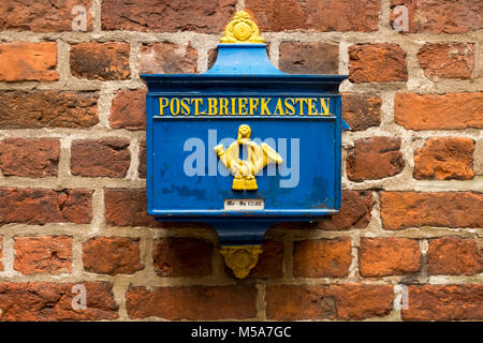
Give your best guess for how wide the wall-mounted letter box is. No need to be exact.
1 foot
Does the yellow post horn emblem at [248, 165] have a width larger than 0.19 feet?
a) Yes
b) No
a) Yes
